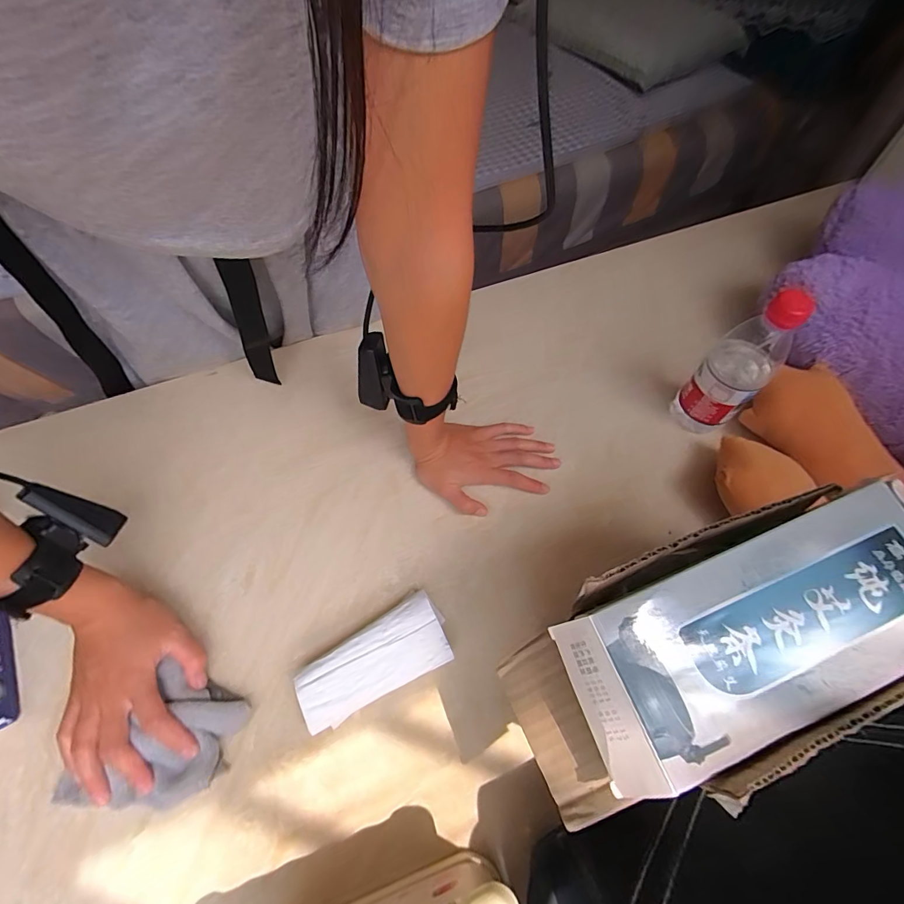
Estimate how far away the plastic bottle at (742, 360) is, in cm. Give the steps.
Endpoints: (809, 292), (682, 426)
True size ≈ 19.0 cm
Size in the image = √((809 - 682)² + (426 - 292)²) = 185 px
Focal length ≈ 440 px
Distance = focal length × true size / size in the image = 440 × 19.0 / 185 = 45.2 cm
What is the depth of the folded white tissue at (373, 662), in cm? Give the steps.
Endpoints: (298, 703), (441, 620)
True size ≈ 14.4 cm
Size in the image = √((441 - 298)² + (703 - 620)²) = 165 px
Distance = focal length × true size / size in the image = 440 × 14.4 / 165 = 38.4 cm
